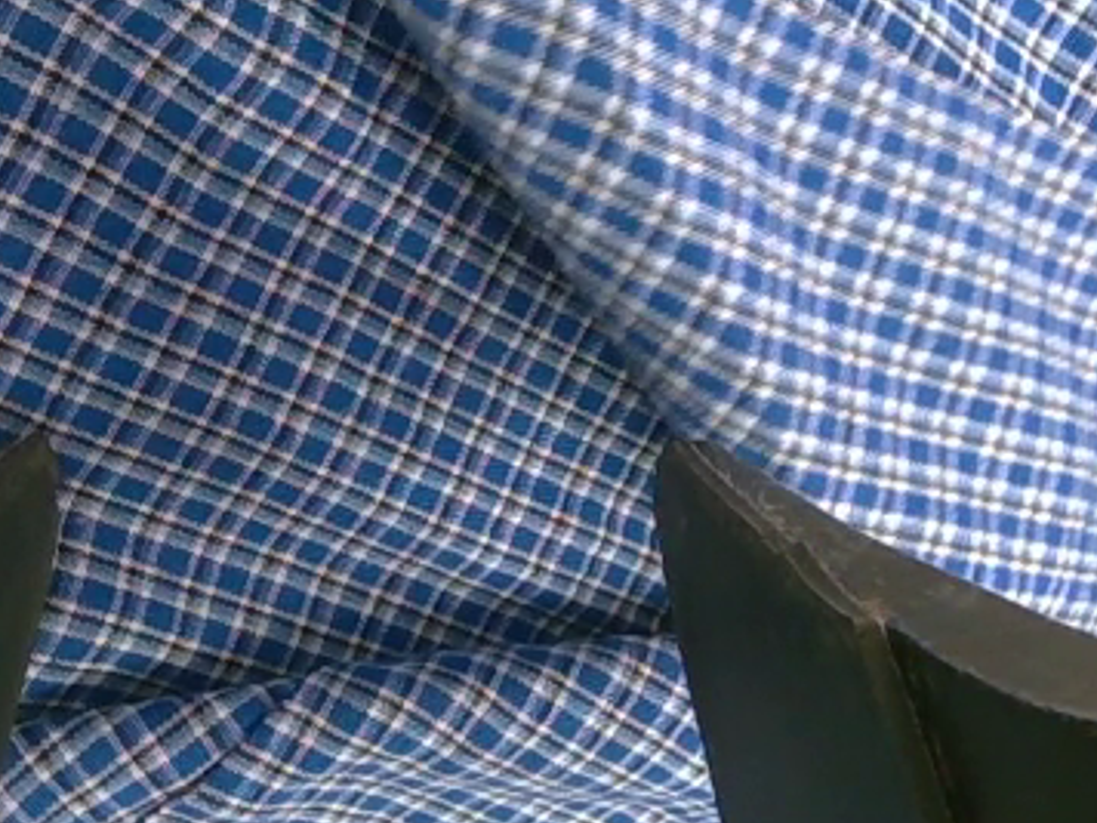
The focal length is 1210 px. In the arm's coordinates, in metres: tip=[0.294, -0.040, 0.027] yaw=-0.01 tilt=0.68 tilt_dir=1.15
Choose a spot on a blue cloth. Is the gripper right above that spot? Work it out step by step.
Blue cloth: at (352, 53)
Where the gripper would land: (335, 443)
Offset right in the picture ≈ 0.002 m
Offset up in the picture ≈ 0.049 m
Picture right, in the arm's axes = (cos(yaw), sin(yaw)) = (cos(-0.01), sin(-0.01)) = (1.000, -0.010)
Picture up, in the arm's axes = (-sin(yaw), cos(yaw)) = (0.010, 1.000)
Move = offset right × picture right + offset up × picture up = 0.002 × (1.000, -0.010) + 0.049 × (0.010, 1.000) = (0.002, 0.049) m
Target = tip + move = (0.294, -0.040) + (0.002, 0.049) = (0.296, 0.009) m
Length of the move = √(0.002² + 0.049²) = 0.049 m
Lined up (within 0.02 m)? 0.049 ≥ 0.02, so no
